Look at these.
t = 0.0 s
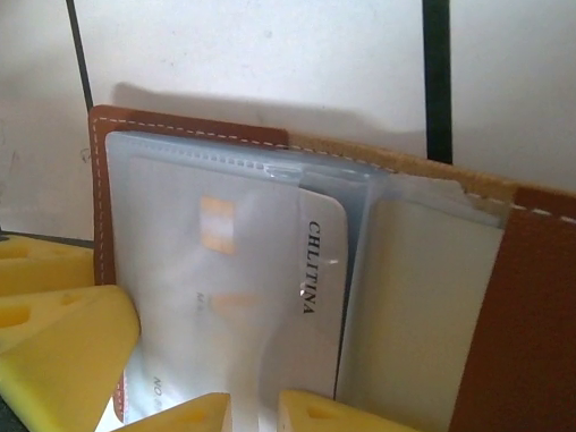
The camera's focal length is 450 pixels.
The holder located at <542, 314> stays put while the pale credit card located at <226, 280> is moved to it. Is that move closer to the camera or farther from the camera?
Closer

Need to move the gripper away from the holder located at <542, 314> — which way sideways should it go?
Left

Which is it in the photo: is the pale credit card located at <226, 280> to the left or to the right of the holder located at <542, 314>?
Left

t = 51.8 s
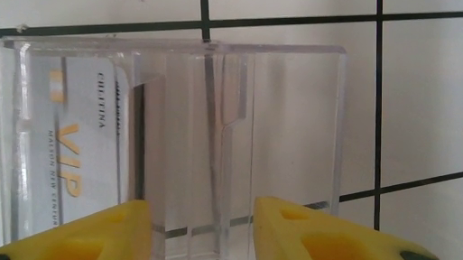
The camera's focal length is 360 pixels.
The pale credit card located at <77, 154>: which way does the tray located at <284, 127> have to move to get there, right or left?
Left

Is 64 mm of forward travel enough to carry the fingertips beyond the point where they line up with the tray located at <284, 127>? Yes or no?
No

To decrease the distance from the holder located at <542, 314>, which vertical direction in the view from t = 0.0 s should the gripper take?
Up

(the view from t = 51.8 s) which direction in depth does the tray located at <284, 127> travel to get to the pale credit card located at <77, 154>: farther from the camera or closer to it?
Closer

